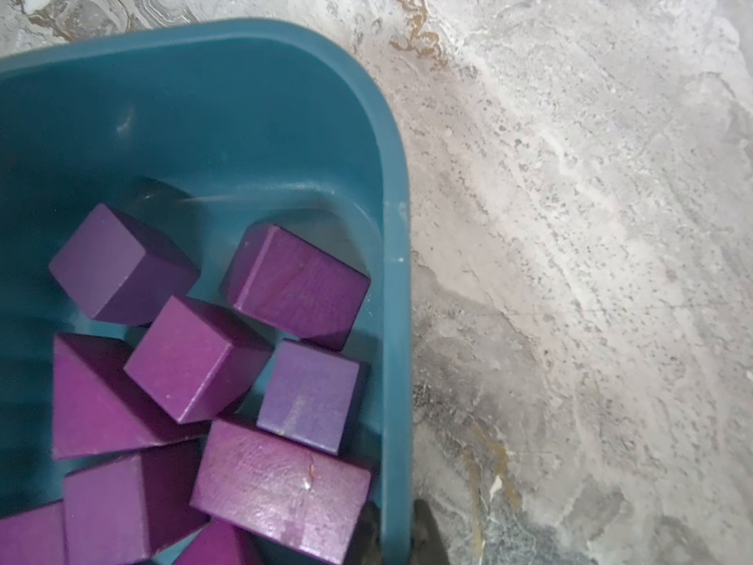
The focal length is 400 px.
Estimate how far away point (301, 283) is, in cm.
12.5
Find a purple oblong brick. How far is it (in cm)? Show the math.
Location: (288, 284)
Edges: (277, 327), (313, 245)
Apparent span = sqrt((313 - 277)**2 + (327 - 245)**2) = 90 px
Actual span ~ 2.6 cm
Distance = focal length * actual span / apparent span = 400 * 2.6 / 90 = 11.6 cm
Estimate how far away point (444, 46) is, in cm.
16.7
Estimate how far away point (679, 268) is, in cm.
13.5
